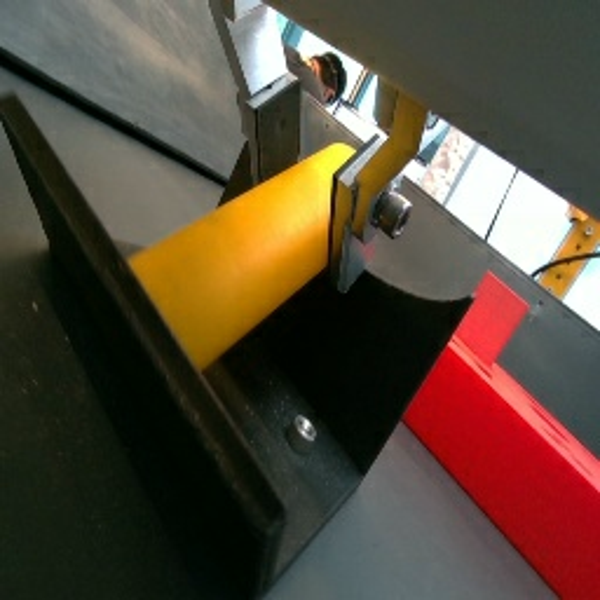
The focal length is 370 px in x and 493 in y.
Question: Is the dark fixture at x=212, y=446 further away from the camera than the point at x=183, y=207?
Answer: No.

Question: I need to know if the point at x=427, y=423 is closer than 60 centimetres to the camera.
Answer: Yes.

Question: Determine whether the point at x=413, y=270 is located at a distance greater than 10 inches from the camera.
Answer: Yes.

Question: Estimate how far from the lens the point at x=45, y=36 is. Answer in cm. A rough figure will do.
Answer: About 26 centimetres.

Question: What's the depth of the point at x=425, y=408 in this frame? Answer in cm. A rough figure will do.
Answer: 24 centimetres.

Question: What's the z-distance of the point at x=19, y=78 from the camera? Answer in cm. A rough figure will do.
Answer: Roughly 25 centimetres from the viewpoint.

